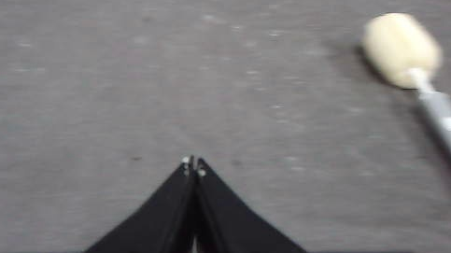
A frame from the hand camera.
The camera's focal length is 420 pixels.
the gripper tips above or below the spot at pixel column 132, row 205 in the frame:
above
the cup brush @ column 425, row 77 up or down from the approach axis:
down
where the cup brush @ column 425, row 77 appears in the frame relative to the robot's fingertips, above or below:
above
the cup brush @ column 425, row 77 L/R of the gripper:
right
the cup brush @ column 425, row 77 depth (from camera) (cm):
39.0
